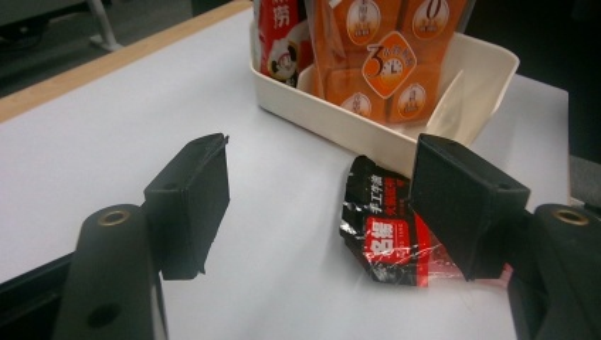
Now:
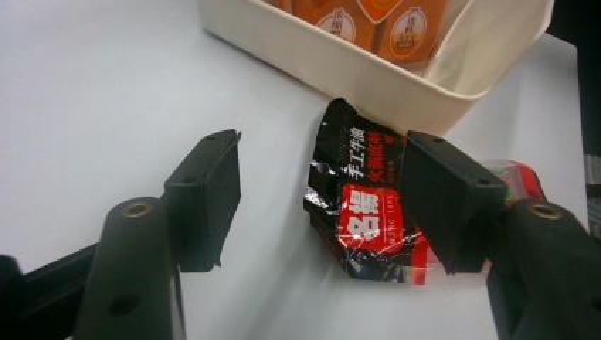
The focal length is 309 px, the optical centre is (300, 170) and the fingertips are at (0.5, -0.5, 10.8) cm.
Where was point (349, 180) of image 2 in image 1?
[371, 214]
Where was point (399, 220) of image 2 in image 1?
[407, 241]
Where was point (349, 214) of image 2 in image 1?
[371, 238]
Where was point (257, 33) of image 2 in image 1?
[299, 110]
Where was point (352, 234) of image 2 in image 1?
[374, 252]
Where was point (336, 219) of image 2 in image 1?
[362, 242]
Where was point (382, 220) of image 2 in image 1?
[394, 242]
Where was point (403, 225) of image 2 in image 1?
[409, 245]
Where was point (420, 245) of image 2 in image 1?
[423, 259]
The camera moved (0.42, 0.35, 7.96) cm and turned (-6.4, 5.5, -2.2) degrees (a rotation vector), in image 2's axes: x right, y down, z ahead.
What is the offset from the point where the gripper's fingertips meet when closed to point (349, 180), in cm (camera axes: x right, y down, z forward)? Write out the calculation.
In image 1: (371, 214)
Lens distortion: small
Corrected for the turn = (371, 214) rotated by (6.4, -5.5, 2.2) degrees = (339, 181)
Parallax in x = 339 − 349 = -10 px
Pixels from centre = 339 − 300 = 39 px
Depth = (focal length × move right − pixels from centre × move ahead) ÷ parallax = (309 × 0.42 − 39 × 7.96) ÷ (-10) = (129.78 − 310.44) ÷ (-10) = -180.66 ÷ (-10) = 18.1 cm
Right of the camera = (x − centre x) × depth ÷ focal length = (349 − 300) × 18.1 ÷ 309 = 2.9 cm
Down from the camera = (y − centre y) × depth ÷ focal length = (180 − 170) × 18.1 ÷ 309 = 0.6 cm
From the fingertips = (right, down, depth) − fingertips = (2.9, 0.6, 18.1) − (0.5, -0.5, 10.8) = (2.4, 1.1, 7.3) cm
Between the fingers? no
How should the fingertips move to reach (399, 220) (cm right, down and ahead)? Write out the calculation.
In image 1: (407, 241)
Lens distortion: small
Corrected for the turn = (407, 241) rotated by (6.4, -5.5, 2.2) degrees = (371, 207)
Parallax in x = 371 − 399 = -28 px
Pixels from centre = 371 − 300 = 71 px
Depth = (focal length × move right − pixels from centre × move ahead) ÷ parallax = (309 × 0.42 − 71 × 7.96) ÷ (-28) = (129.78 − 565.16) ÷ (-28) = -435.38 ÷ (-28) = 15.5 cm
Right of the camera = (x − centre x) × depth ÷ focal length = (399 − 300) × 15.5 ÷ 309 = 5.0 cm
Down from the camera = (y − centre y) × depth ÷ focal length = (220 − 170) × 15.5 ÷ 309 = 2.5 cm
From the fingertips = (right, down, depth) − fingertips = (5.0, 2.5, 15.5) − (0.5, -0.5, 10.8) = (4.5, 3.0, 4.7) cm
Between the fingers? no
